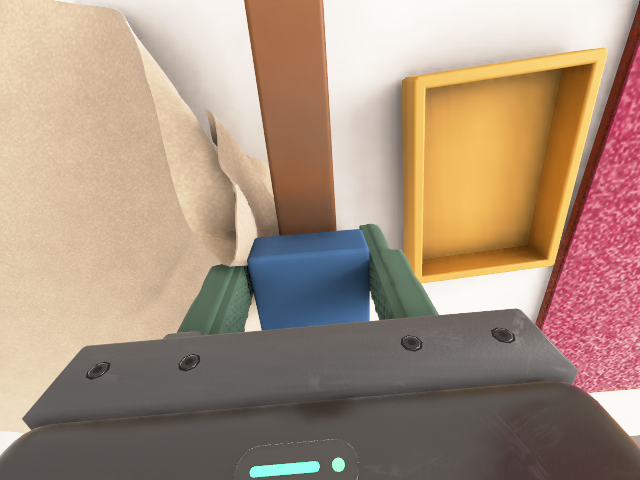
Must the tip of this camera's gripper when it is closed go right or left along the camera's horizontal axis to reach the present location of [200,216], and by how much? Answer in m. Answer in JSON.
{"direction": "left", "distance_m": 0.049}

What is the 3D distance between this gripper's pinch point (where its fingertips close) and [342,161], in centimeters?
11.1

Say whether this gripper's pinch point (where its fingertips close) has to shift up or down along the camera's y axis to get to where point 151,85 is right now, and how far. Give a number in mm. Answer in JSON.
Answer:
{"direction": "up", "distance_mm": 82}

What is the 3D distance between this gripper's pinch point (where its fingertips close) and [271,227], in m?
0.02

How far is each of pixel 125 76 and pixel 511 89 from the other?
275mm

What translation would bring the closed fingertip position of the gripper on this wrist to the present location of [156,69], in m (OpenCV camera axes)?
(-0.082, -0.095, 0.001)

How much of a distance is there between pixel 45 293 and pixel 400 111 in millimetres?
365

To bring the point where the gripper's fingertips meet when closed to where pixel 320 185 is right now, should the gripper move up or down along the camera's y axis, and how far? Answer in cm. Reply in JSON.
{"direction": "up", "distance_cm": 2.8}

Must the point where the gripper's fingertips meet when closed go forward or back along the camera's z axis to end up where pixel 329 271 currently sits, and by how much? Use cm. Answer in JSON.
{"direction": "back", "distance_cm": 3.3}

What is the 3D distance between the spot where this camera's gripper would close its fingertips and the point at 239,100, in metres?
0.13

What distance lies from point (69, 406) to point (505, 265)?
0.949ft

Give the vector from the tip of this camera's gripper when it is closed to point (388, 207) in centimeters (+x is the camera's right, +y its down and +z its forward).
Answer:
(6.6, -3.2, 10.5)

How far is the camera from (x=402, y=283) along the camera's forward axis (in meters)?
0.11

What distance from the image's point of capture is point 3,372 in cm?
34.1

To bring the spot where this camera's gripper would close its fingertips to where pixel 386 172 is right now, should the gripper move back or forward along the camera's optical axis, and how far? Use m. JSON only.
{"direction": "forward", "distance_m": 0.090}

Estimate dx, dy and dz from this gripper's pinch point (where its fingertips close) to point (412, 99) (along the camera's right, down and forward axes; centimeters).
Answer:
(6.7, -9.6, 3.7)

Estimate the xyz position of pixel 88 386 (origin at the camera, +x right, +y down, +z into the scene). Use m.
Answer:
(-0.050, 0.031, 0.065)

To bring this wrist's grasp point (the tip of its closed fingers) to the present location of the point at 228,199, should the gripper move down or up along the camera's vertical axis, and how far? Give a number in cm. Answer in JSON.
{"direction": "up", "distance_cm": 2.2}

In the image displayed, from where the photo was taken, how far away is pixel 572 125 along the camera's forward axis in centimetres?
21.5

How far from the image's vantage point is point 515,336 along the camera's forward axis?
0.224ft
